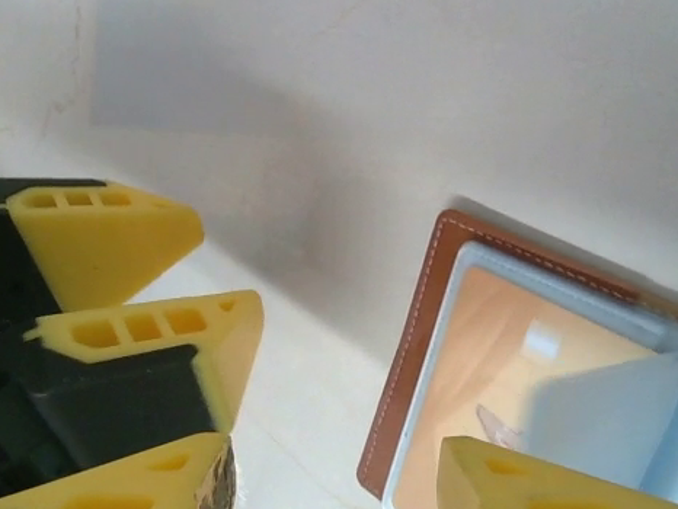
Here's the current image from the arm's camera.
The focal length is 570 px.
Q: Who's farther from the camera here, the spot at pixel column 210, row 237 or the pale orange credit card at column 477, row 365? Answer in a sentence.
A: Depth comparison of the spot at pixel column 210, row 237 and the pale orange credit card at column 477, row 365: the farther is the spot at pixel column 210, row 237.
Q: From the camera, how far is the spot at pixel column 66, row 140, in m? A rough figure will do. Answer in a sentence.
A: In camera coordinates, the spot at pixel column 66, row 140 has a depth of 0.38 metres.
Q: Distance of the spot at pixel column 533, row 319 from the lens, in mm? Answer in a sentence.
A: The estimated depth of the spot at pixel column 533, row 319 from the camera is 145 millimetres.
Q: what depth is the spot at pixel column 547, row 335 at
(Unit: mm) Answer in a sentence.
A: The spot at pixel column 547, row 335 lies at roughly 142 millimetres from the camera.
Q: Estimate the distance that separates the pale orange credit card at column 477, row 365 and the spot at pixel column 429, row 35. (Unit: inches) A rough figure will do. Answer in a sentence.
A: The estimated distance from the spot at pixel column 429, row 35 to the pale orange credit card at column 477, row 365 is 4 inches.
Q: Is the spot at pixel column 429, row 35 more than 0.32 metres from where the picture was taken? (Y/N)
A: N
